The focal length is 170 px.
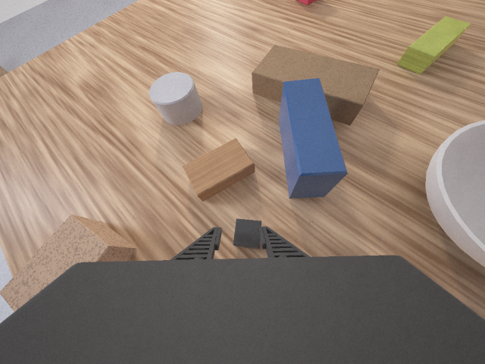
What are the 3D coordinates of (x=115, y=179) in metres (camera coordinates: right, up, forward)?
(-0.136, 0.003, 0.187)

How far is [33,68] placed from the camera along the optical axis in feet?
0.965

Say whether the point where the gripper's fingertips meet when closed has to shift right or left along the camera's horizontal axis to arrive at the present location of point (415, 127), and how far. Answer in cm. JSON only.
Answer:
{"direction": "right", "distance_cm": 17.6}

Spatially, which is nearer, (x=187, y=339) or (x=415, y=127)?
(x=187, y=339)

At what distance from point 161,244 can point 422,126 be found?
0.913 feet

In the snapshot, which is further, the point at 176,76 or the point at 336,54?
the point at 336,54

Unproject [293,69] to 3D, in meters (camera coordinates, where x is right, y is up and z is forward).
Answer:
(0.054, 0.121, 0.188)

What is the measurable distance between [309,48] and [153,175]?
0.880 ft

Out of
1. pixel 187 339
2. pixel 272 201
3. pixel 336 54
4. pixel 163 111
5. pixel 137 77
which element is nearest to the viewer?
pixel 187 339

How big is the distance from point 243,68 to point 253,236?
226mm

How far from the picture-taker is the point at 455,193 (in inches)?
5.63

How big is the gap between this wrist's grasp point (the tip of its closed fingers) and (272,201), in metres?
0.047

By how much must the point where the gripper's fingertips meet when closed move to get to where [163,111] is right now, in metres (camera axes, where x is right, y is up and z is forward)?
(-0.085, 0.112, 0.064)

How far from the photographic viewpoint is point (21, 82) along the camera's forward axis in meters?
0.281

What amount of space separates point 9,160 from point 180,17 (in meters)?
0.339

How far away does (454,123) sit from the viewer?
174 mm

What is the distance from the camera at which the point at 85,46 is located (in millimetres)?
307

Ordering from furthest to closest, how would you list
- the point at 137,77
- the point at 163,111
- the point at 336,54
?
the point at 137,77 → the point at 336,54 → the point at 163,111

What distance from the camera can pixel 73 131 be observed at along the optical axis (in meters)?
0.223

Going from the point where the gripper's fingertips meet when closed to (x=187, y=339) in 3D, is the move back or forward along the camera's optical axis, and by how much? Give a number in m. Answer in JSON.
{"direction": "back", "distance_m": 0.088}

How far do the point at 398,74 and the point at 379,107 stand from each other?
6.2cm

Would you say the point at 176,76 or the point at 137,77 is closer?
the point at 176,76

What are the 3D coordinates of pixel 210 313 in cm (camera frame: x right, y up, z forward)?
(-0.8, -3.4, 4.5)

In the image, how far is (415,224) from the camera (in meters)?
0.140

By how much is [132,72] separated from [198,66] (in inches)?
4.03

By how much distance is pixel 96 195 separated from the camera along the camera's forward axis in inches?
7.13

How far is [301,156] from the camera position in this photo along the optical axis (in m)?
0.120
